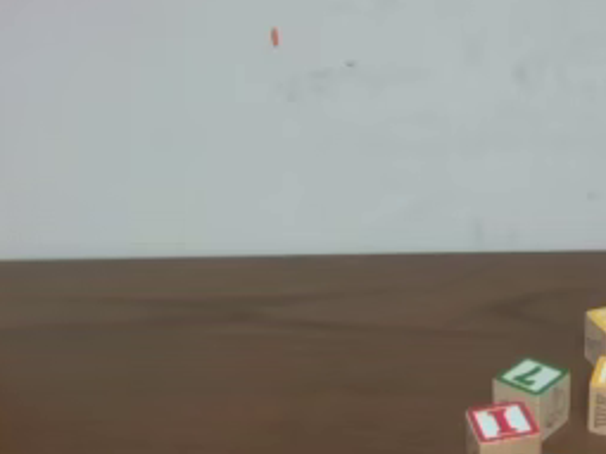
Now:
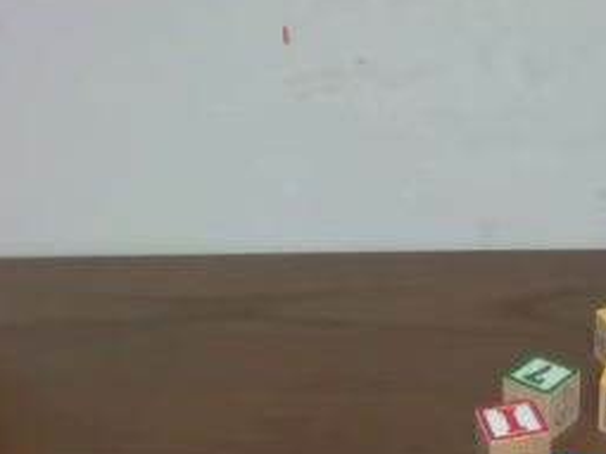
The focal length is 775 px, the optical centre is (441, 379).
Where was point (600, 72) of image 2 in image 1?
[588, 74]
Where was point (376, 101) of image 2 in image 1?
[366, 103]
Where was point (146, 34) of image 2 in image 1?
[134, 36]
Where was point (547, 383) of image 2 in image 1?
[537, 385]
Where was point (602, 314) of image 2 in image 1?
[592, 316]
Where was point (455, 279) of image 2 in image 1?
[445, 281]
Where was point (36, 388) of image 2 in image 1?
[25, 392]
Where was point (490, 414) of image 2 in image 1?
[480, 416]
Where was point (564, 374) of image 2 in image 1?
[554, 375]
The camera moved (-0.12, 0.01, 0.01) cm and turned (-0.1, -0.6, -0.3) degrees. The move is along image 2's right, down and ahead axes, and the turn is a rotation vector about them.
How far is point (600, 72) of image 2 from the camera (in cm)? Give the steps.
Same point in image 1: (588, 74)
Lens distortion: small
Without the rotation = (588, 74) rotated by (0.1, 0.6, 0.3) degrees = (598, 73)
Parallax in x = 598 - 600 = -2 px, too small to triangulate
Depth: about 54.0 cm
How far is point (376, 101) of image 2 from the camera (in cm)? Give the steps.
Same point in image 1: (366, 103)
Lens distortion: small
Without the rotation = (366, 103) rotated by (0.1, 0.6, 0.3) degrees = (376, 101)
Parallax in x = 376 - 376 = 0 px, too small to triangulate
Depth: about 56.7 cm
